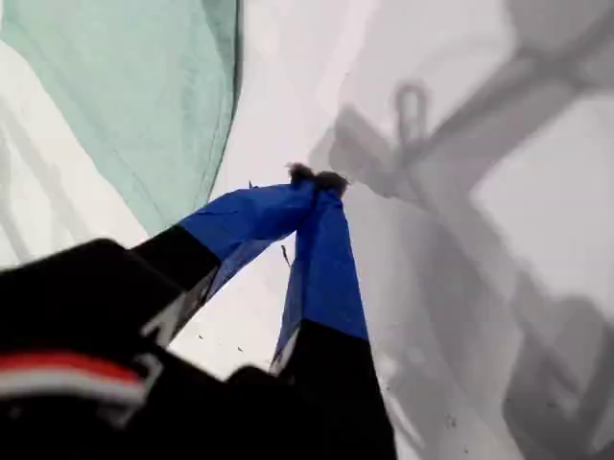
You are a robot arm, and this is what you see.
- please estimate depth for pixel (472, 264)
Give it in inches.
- 6.4 inches
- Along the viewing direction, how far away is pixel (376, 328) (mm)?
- 197 millimeters
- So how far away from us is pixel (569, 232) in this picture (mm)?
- 139 millimeters
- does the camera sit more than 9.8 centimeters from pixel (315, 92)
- yes
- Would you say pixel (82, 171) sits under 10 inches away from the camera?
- no
